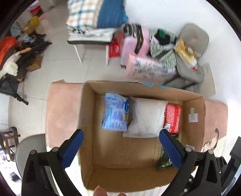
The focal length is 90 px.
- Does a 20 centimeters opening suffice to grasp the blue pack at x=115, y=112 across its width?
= Yep
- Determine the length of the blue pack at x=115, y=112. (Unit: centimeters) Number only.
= 9.6
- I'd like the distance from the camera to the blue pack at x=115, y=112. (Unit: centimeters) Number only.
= 22.8
